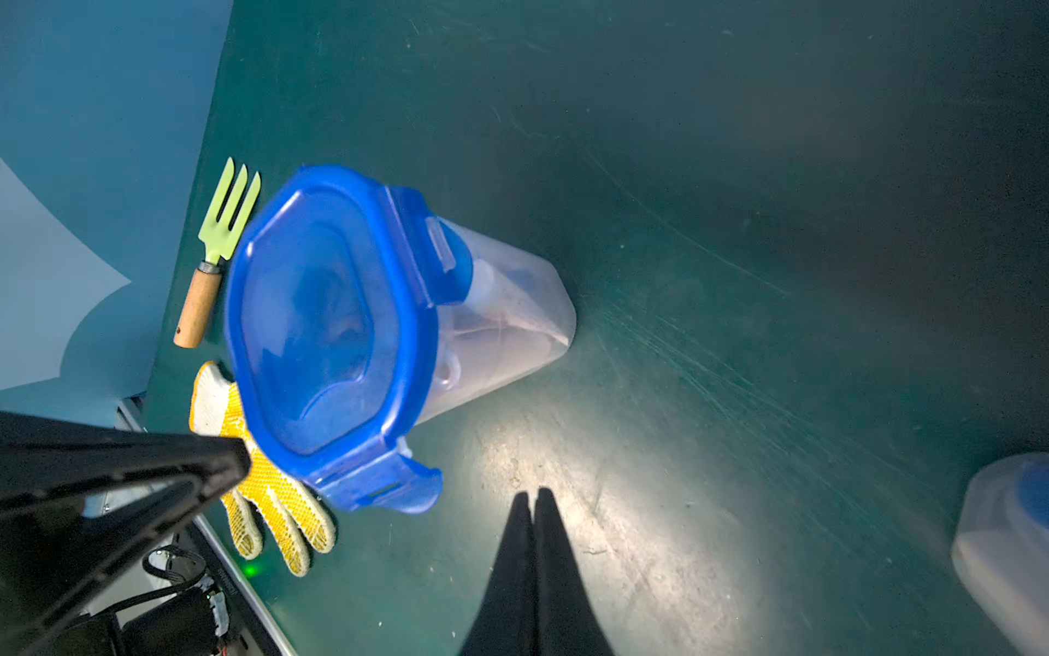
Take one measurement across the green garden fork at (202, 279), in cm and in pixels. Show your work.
Actual size ~ 19.3 cm
Opposite edges: (177, 344), (246, 168)
Apparent size = sqrt((246 - 177)**2 + (344 - 168)**2) = 189 px
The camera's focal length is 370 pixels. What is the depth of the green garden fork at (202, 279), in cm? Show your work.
Distance from the camera = focal length * actual size / apparent size = 370 * 19.3 / 189 = 37.8 cm
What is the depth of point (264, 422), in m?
0.115
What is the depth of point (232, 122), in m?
0.410
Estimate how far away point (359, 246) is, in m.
0.108
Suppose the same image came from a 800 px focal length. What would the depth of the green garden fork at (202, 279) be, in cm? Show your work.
Distance from the camera = focal length * actual size / apparent size = 800 * 19.3 / 189 = 81.7 cm
